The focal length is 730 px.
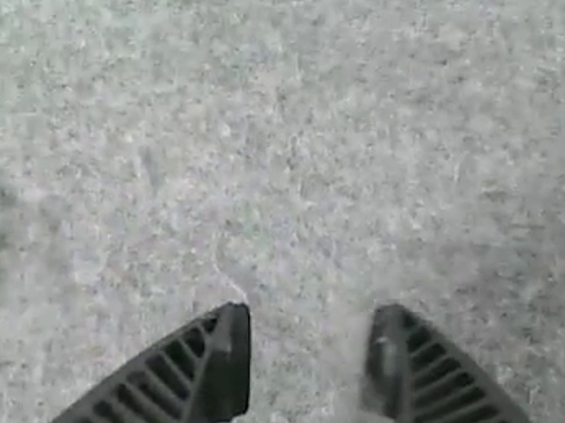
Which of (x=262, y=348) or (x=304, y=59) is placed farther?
(x=304, y=59)

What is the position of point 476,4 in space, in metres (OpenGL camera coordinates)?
(0.089, 0.096, -0.336)

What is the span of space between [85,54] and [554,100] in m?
0.209

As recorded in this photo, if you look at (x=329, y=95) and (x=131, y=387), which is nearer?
(x=131, y=387)

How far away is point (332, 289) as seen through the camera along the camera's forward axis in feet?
0.923

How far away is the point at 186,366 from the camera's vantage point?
4.63 inches

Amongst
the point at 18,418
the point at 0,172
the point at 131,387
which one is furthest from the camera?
the point at 0,172

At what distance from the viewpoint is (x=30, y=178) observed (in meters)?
0.313

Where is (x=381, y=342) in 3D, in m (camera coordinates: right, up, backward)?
(0.017, -0.022, -0.123)

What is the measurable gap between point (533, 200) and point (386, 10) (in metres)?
0.113

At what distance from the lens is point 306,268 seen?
28.6cm

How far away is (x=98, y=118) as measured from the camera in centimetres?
32.3

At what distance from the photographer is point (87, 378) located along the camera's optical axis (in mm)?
273

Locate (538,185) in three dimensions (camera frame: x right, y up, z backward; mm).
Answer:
(103, 11, -294)

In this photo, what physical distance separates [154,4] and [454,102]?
14.8 centimetres

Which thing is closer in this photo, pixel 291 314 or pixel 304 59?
pixel 291 314

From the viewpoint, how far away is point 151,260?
29.2 cm

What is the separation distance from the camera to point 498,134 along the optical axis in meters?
0.306

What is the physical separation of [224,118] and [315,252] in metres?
0.074

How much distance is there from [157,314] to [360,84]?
0.131 meters

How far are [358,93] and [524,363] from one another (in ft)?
0.433

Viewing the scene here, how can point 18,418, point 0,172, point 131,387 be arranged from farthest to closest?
1. point 0,172
2. point 18,418
3. point 131,387

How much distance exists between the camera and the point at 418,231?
0.949ft
